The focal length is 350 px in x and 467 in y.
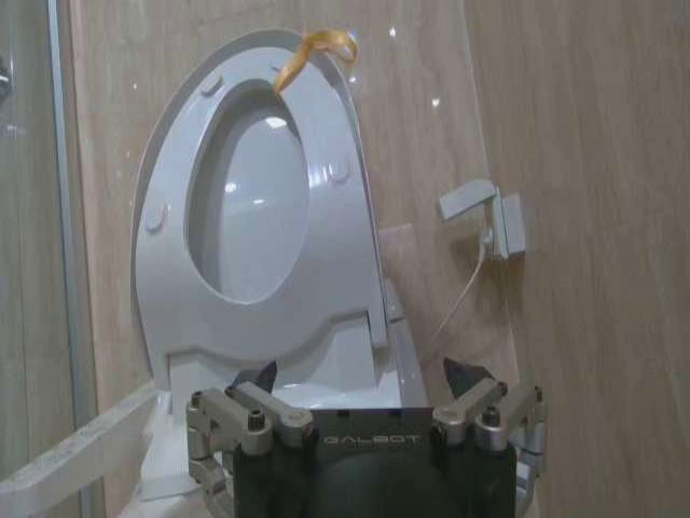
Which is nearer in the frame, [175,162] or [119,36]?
[175,162]

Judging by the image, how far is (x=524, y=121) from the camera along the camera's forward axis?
62.4cm

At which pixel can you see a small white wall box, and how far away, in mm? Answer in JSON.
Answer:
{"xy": [513, 225], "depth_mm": 680}

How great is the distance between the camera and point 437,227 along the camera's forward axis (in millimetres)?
822

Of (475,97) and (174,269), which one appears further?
(475,97)

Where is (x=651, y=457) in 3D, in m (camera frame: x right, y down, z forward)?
(0.359, 0.169, 0.417)

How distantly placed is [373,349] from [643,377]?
32.1cm

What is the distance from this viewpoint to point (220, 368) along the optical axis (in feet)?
1.657

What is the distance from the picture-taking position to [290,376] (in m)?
0.496

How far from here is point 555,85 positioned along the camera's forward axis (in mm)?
513

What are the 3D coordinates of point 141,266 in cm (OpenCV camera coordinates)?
(-31.3, -0.2, 51.7)

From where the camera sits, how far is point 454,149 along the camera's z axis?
83.8cm

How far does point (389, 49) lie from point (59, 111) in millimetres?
860

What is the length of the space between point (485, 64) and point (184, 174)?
25.24 inches

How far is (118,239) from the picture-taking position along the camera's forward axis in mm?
894

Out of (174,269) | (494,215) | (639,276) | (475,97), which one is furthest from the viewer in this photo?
(475,97)

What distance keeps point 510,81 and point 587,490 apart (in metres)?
0.551

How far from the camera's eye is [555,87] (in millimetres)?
514
